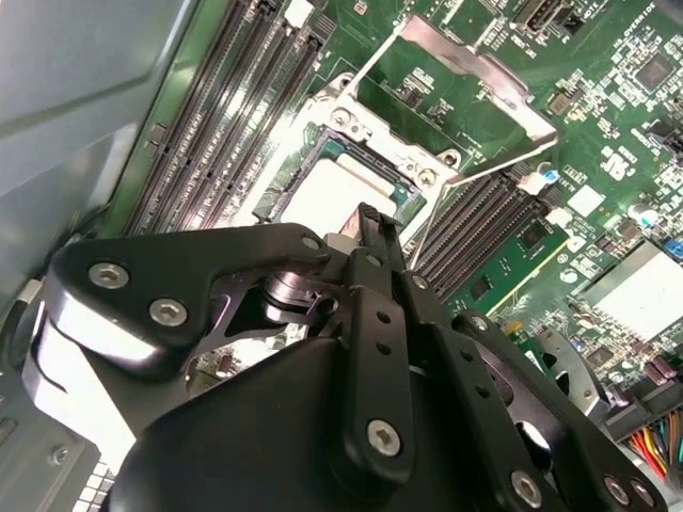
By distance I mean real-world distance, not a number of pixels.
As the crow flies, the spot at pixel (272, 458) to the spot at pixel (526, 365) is 8 cm.
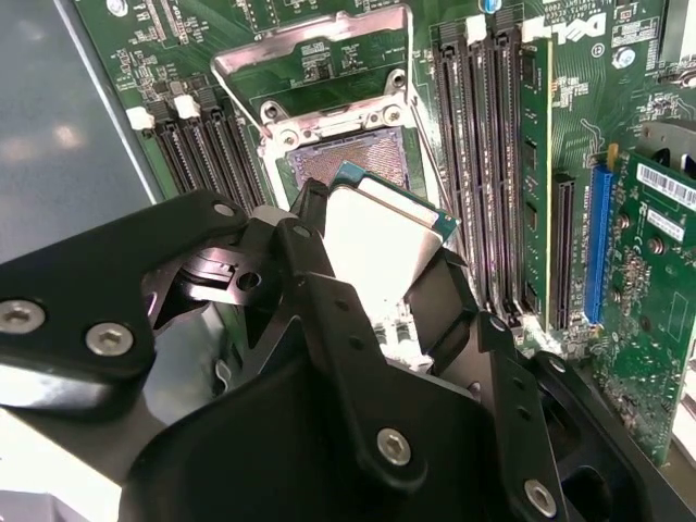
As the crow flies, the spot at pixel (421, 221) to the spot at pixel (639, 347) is 13 cm.
